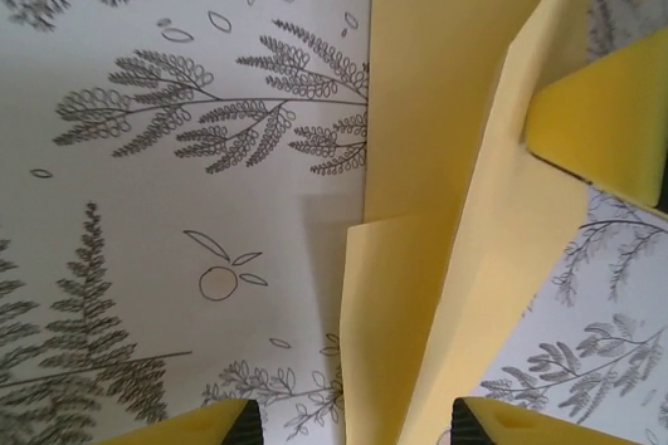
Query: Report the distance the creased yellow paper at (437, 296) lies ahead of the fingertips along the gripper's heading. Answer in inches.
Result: 1.9 in
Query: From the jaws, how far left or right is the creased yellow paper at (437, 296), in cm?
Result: Right 2.3 cm
